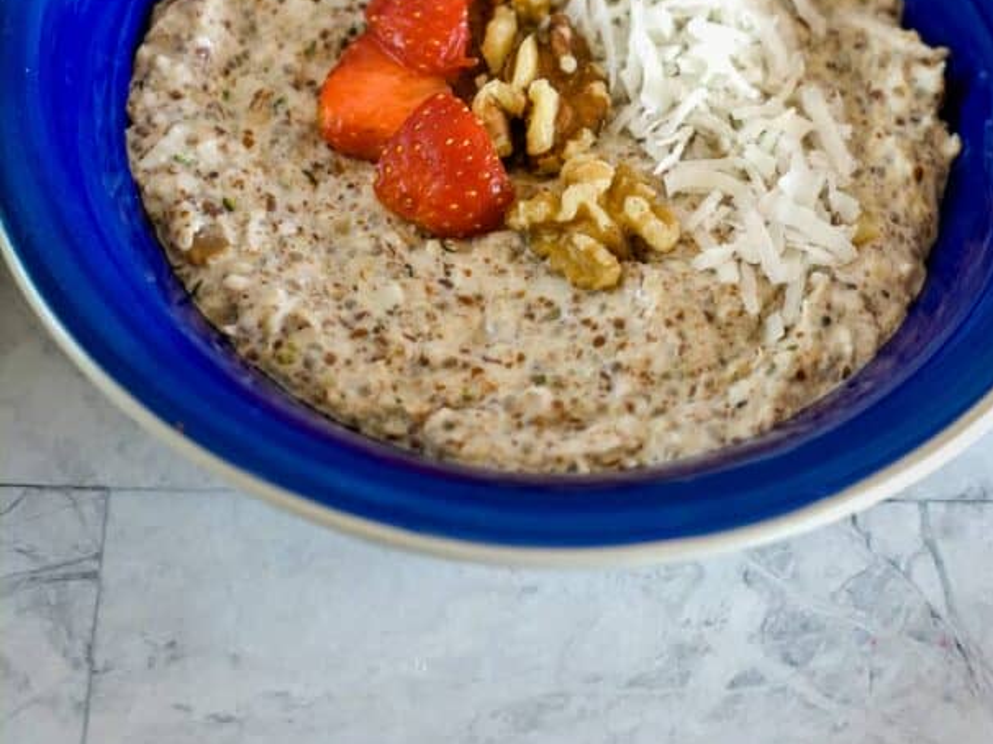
pixel (x=744, y=258) z distance from camera: 45 cm
the sliced strawberry at pixel (x=444, y=172) camera range: 45 cm
camera range to pixel (x=376, y=420): 43 cm
distance from camera to the walnut half at pixel (x=593, y=222): 45 cm
camera-to-nut topping at pixel (x=554, y=107) distance: 46 cm
